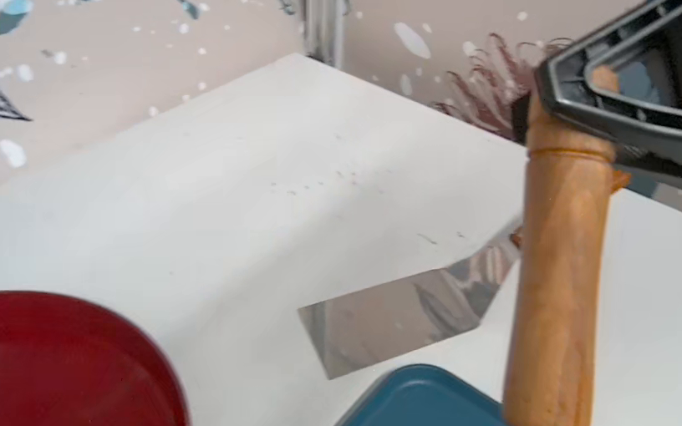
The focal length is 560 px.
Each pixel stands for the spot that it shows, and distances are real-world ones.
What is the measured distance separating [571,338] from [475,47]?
63.3 centimetres

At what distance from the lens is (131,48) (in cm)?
67.1

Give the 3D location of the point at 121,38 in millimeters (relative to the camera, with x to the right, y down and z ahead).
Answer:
(-245, -183, 660)

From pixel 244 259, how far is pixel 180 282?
0.058 m

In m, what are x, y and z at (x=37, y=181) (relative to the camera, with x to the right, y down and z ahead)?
(-0.303, -0.028, 0.586)

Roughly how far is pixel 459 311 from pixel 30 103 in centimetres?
47.1

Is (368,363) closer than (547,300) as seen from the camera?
No

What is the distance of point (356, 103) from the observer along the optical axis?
74.4 cm

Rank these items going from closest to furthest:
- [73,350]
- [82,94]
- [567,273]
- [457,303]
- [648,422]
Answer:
[567,273]
[648,422]
[73,350]
[457,303]
[82,94]

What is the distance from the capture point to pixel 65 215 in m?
0.548

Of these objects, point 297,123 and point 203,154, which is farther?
point 297,123

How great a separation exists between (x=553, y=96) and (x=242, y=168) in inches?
18.90

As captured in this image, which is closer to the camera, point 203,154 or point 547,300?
point 547,300

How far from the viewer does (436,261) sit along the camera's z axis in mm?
518

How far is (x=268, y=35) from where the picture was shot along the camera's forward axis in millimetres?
832

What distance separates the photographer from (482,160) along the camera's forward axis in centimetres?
65.3

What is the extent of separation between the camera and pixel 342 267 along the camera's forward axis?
1.660 ft

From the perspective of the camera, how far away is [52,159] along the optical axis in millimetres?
619

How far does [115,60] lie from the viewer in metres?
0.659

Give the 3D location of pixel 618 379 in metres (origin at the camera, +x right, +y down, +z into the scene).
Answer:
(0.216, 0.121, 0.420)

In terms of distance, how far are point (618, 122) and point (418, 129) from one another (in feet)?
1.751

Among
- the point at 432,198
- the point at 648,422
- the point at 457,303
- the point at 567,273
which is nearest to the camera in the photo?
the point at 567,273

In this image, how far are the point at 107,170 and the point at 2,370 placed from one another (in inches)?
9.68
